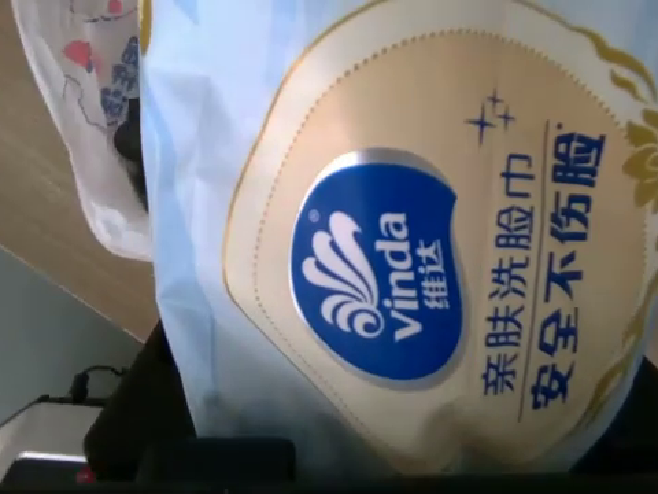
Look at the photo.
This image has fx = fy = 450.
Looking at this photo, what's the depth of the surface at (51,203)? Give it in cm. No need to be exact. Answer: It's about 42 centimeters away.
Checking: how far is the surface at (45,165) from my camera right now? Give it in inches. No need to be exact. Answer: Around 17 inches.
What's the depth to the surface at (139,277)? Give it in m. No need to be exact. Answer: The depth is 0.42 meters.
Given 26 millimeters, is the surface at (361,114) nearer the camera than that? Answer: Nope
